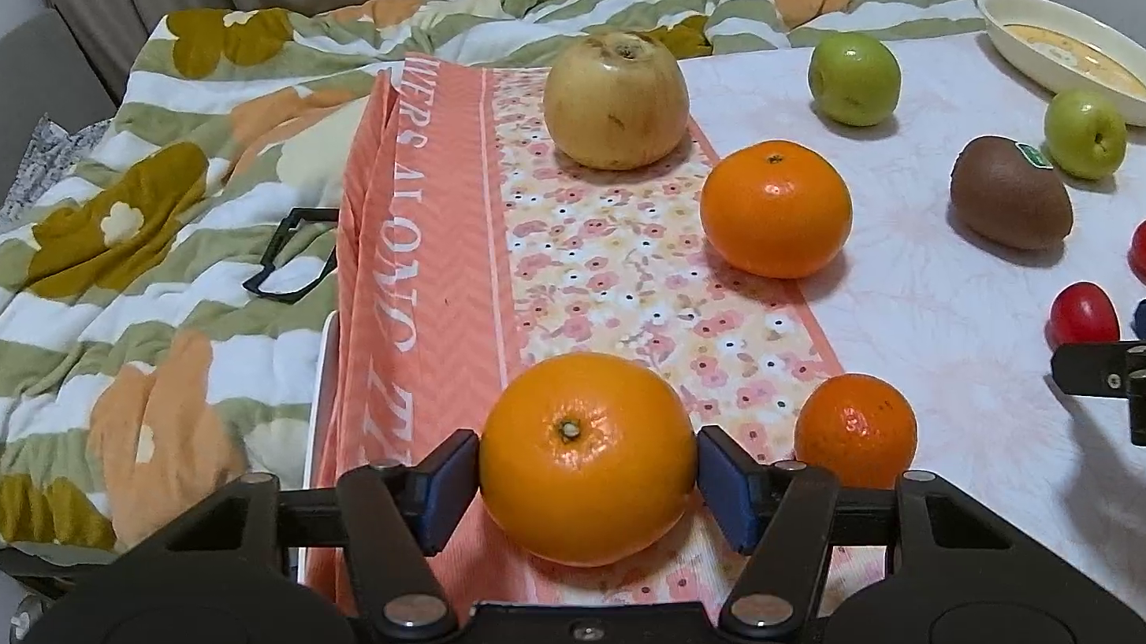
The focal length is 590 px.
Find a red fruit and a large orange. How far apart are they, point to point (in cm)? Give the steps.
Red fruit: pixel (1081, 315), depth ≈ 16.6 cm
Large orange: pixel (586, 446), depth ≈ 13.2 cm
Gap in the image plane ≈ 18.9 cm
Depth gap = 16.6 − 13.2 = 3.4 cm
Total distance = √(gap in the image plane² + depth gap²) = √(18.9² + 3.4²) = 19.2 cm
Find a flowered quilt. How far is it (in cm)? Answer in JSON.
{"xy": [122, 371], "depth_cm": 50.3}
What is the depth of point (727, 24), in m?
0.726
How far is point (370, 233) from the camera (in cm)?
25.0
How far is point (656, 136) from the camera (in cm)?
26.4
